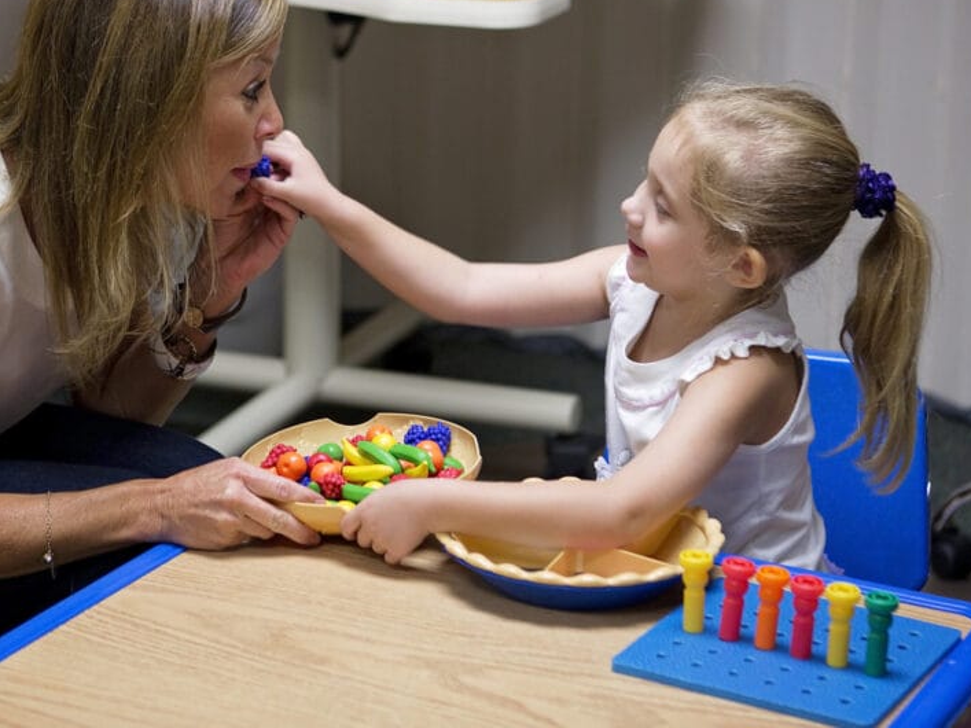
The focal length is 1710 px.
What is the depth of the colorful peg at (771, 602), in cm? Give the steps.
Opposite edges: (772, 565), (770, 650)
Physical size: about 5.4 cm
Size in the image = sqrt((772 - 770)^2 + (650 - 565)^2) = 85 px
Depth = focal length * physical size / size in the image = 1710 * 5.4 / 85 = 108.6 cm
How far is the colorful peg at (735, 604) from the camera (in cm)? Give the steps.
Opposite edges: (737, 557), (734, 642)
Physical size: about 5.5 cm
Size in the image = sqrt((737 - 734)^2 + (642 - 557)^2) = 85 px
Depth = focal length * physical size / size in the image = 1710 * 5.5 / 85 = 110.6 cm
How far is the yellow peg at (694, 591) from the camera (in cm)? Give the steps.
Opposite edges: (696, 549), (700, 633)
Physical size: about 5.5 cm
Size in the image = sqrt((700 - 696)^2 + (633 - 549)^2) = 84 px
Depth = focal length * physical size / size in the image = 1710 * 5.5 / 84 = 112.0 cm
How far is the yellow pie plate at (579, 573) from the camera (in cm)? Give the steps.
Opposite edges: (453, 560), (722, 534)
Physical size: about 18.9 cm
Size in the image = sqrt((722 - 453)^2 + (560 - 534)^2) = 270 px
Depth = focal length * physical size / size in the image = 1710 * 18.9 / 270 = 119.7 cm
